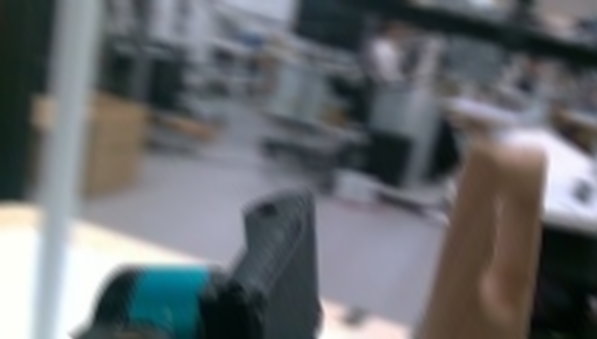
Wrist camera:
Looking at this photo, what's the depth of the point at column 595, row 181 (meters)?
0.18 metres

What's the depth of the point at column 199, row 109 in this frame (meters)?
4.11 metres

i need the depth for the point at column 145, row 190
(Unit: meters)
3.00 metres

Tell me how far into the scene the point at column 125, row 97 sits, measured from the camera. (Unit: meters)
3.67 metres

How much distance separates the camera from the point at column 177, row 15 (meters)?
3.84 metres

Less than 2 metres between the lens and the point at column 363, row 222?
Nope

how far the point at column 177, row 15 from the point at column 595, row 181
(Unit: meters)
3.85 metres

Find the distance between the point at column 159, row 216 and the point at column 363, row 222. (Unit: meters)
1.11 metres

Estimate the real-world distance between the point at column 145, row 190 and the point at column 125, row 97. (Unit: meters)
0.88 metres

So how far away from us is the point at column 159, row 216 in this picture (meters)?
2.74 metres

